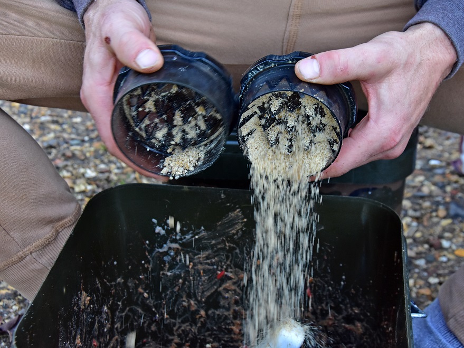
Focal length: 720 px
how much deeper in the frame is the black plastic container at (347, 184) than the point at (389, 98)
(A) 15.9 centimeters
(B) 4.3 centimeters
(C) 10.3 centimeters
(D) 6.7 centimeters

A

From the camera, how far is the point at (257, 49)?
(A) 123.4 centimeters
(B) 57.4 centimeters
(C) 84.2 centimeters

B

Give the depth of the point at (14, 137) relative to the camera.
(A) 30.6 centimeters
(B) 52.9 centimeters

B

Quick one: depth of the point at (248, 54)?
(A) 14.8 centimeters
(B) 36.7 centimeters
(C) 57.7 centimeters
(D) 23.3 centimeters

C

